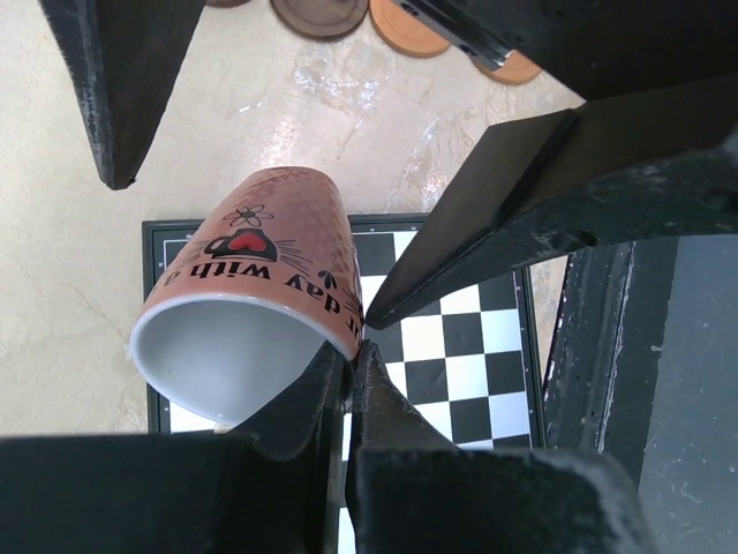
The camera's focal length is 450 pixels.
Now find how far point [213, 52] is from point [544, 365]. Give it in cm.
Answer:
Around 40.2 centimeters.
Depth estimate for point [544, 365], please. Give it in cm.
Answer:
Point [544, 365] sits about 41.3 centimeters away.
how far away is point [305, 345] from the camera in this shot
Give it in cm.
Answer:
Point [305, 345] sits about 17.6 centimeters away.
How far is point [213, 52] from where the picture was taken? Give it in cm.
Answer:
The camera is 38.0 centimeters from point [213, 52].
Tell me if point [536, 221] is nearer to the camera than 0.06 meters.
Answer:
No.
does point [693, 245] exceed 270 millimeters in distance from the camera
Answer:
Yes.
